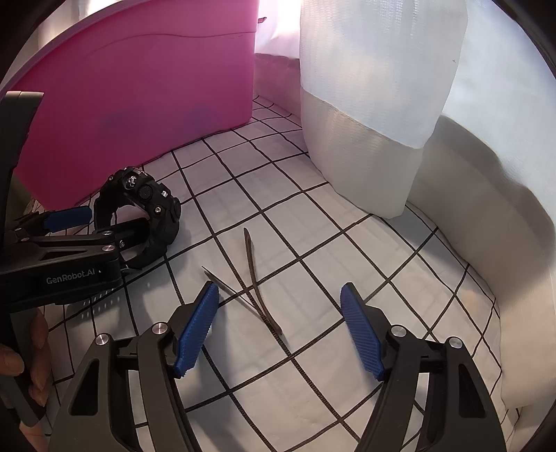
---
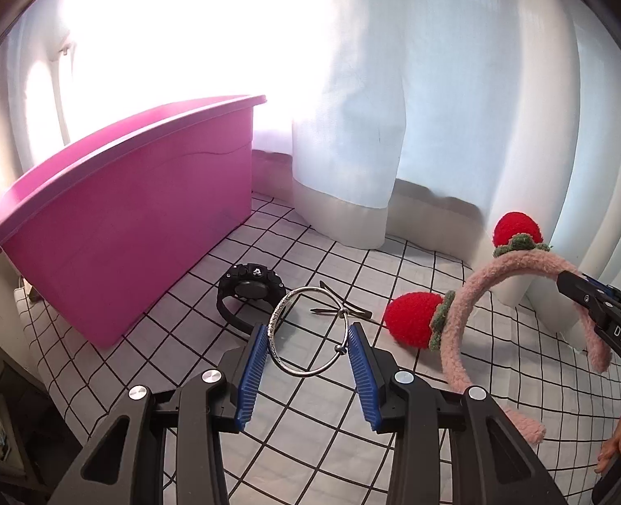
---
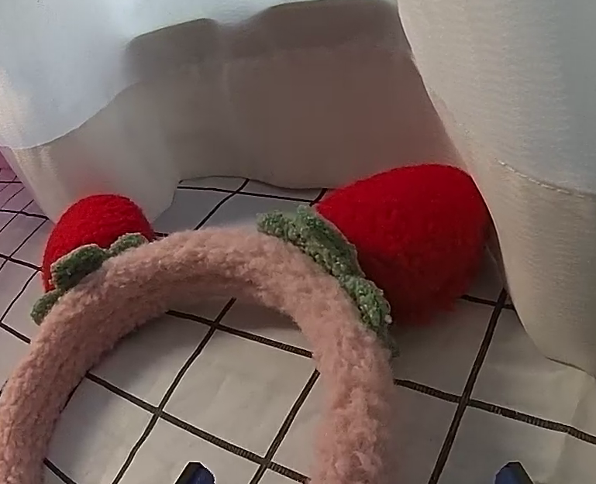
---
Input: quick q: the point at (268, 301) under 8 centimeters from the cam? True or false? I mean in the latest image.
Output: False
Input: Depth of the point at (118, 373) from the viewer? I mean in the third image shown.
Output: 17.1 centimeters from the camera.
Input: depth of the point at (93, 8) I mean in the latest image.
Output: I'd say 19.5 centimeters.
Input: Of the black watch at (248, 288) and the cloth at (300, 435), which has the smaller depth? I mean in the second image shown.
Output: The cloth is closer.
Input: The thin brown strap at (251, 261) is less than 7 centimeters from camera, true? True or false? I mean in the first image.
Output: False
